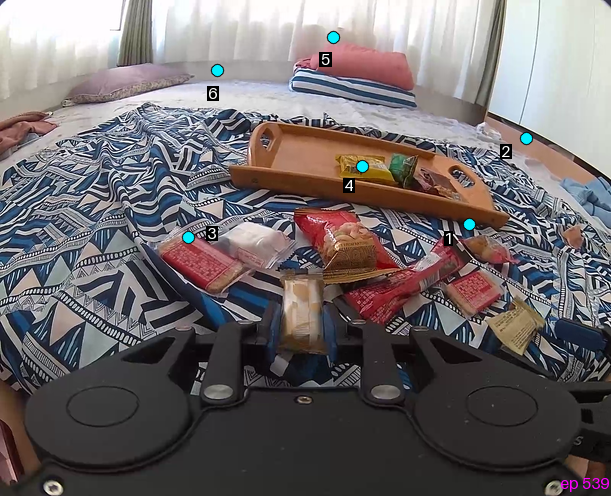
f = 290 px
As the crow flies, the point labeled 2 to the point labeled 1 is 1318 millimeters.
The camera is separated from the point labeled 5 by 1404 millimeters.
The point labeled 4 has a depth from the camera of 361 millimeters.
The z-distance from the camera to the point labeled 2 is 1095 millimeters.
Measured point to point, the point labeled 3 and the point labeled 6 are 1725 millimeters apart.
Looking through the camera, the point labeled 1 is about 341 millimeters away.
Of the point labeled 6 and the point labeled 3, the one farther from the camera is the point labeled 6.
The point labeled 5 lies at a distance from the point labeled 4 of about 1545 millimeters.
